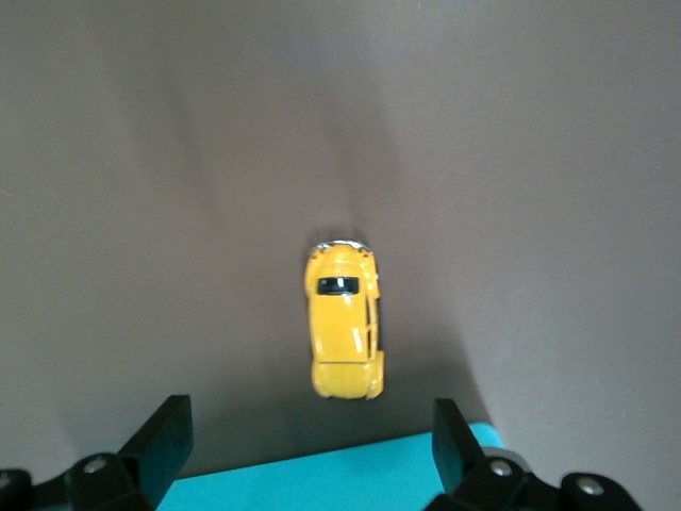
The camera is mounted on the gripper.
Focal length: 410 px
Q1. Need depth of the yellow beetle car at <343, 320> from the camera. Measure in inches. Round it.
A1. around 10 inches

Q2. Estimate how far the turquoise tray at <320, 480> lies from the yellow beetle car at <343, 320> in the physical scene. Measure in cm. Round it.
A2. around 11 centimeters

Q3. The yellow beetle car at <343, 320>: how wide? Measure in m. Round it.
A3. around 0.04 meters

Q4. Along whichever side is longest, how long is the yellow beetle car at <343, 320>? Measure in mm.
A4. around 104 millimeters

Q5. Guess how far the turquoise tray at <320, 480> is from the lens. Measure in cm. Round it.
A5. around 27 centimeters

